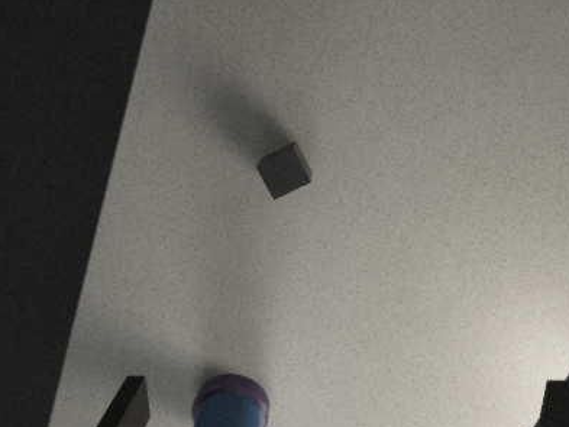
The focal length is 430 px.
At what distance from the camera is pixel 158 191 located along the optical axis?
0.453 metres

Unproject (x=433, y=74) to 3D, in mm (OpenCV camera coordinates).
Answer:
(140, -130, 395)

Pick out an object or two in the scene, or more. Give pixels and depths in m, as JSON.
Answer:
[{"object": "block", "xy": [284, 170], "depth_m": 0.392}]

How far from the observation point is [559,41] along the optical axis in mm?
377

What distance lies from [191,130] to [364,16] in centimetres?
19.5

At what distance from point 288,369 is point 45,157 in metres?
1.196

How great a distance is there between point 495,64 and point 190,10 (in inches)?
11.20

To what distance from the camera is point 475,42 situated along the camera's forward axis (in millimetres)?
383

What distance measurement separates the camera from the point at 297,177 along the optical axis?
39.3 centimetres

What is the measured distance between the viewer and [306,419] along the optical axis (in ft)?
1.747

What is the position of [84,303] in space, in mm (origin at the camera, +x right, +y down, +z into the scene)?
(-222, 100, 503)

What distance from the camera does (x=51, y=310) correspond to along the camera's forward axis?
1558 mm

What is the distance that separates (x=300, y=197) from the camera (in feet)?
1.455

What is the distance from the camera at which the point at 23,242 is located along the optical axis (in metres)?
1.481

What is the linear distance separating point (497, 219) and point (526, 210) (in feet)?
0.097
